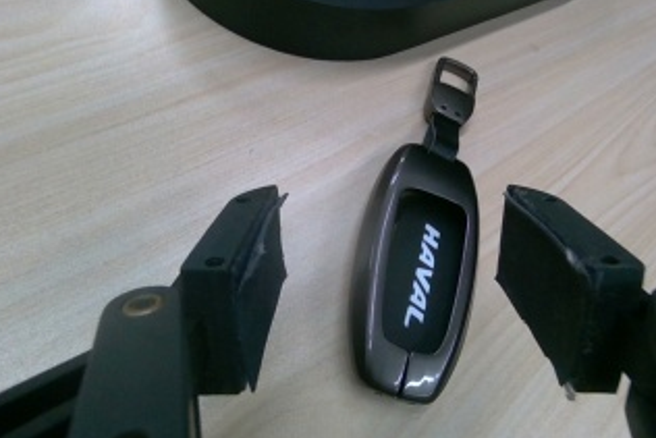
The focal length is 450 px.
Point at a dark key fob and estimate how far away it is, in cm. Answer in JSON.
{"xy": [418, 241], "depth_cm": 15.2}
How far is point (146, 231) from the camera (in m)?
0.141
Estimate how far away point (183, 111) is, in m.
0.165
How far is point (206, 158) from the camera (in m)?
0.159
